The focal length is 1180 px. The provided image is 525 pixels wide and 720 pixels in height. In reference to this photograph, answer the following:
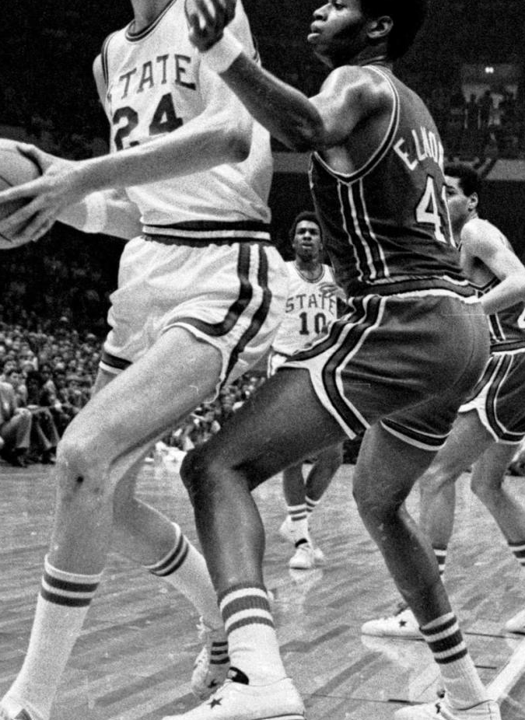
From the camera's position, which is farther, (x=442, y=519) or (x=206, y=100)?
(x=442, y=519)

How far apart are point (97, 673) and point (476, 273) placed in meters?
2.48

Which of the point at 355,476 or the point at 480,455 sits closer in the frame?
the point at 355,476

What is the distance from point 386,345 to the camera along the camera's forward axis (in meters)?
2.99

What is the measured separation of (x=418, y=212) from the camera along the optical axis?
312 cm

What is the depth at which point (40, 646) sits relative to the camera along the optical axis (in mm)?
2774

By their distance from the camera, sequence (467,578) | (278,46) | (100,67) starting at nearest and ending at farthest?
(100,67)
(467,578)
(278,46)

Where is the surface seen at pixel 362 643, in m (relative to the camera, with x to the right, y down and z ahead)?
(0.40, 1.15, 4.83)

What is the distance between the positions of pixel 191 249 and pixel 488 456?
2556 mm

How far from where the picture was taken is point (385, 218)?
3.07 meters

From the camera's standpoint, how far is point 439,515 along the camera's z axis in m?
5.27

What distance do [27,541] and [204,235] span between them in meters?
4.89

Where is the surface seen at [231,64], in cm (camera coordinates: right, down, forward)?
(-7, -64, 254)

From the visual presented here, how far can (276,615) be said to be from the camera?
5.39 meters

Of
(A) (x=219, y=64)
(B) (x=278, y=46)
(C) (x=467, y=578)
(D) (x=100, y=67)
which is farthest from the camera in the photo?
(B) (x=278, y=46)

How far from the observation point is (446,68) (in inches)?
1259

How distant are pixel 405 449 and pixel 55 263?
25.1 metres

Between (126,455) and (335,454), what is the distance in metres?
5.12

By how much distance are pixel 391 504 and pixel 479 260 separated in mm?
2269

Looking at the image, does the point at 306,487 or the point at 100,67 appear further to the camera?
the point at 306,487

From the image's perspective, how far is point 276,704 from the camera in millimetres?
2532

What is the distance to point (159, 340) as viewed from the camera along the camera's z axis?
2986 millimetres

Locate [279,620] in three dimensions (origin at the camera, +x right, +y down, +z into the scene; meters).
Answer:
(0.08, 1.16, 5.28)
